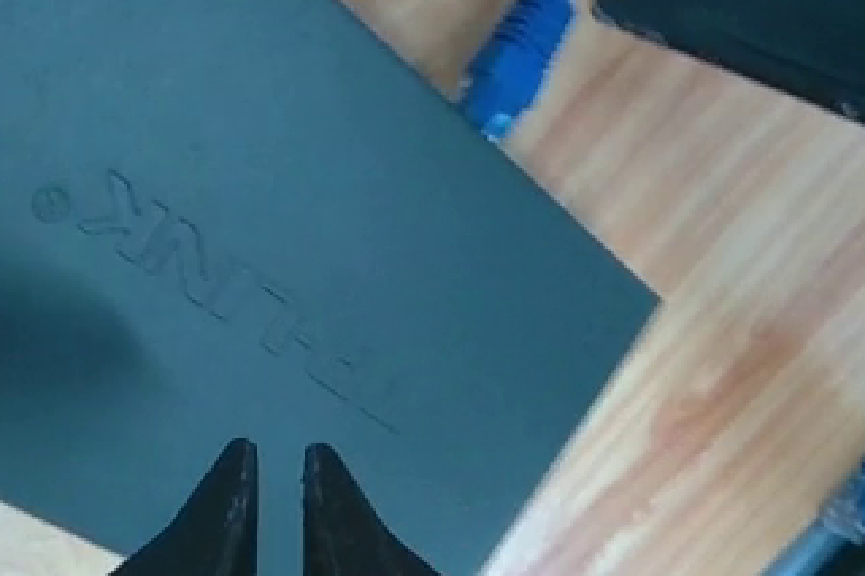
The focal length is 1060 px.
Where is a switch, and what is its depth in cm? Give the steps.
Position in the image: (136, 68)
Edge pixels: (28, 510), (358, 22)
Size in the image = sqrt((358 - 28)**2 + (510 - 22)**2) = 589 px
Real size ~ 9.7 cm
Depth = focal length * real size / size in the image = 1060 * 9.7 / 589 = 17.5 cm
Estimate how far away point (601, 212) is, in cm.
24.2
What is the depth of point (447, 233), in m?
0.194
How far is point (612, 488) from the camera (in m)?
0.271
